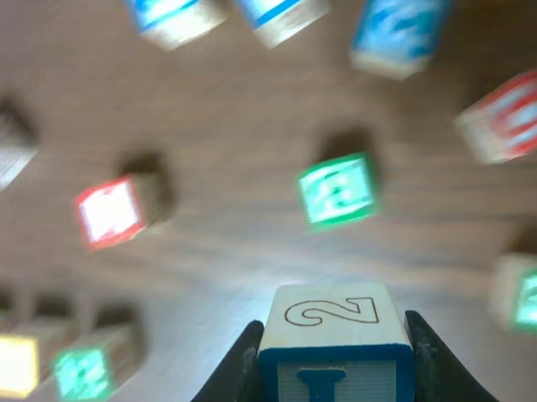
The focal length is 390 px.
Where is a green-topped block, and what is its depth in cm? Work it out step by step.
Position in the image: (335, 184)
Edges: (303, 199), (372, 183)
Span in pixels = √((372 - 303)² + (199 - 183)²) = 71 px
Physical span ≈ 3.4 cm
Depth = focal length × physical span / span in pixels = 390 × 3.4 / 71 = 18.7 cm
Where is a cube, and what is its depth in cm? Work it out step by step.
Position in the image: (335, 354)
Edges: (259, 354), (412, 352)
Span in pixels = √((412 - 259)² + (354 - 352)²) = 153 px
Physical span ≈ 3.0 cm
Depth = focal length × physical span / span in pixels = 390 × 3.0 / 153 = 7.6 cm
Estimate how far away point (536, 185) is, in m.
0.20
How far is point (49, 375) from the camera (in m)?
0.23
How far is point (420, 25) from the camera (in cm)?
17.3
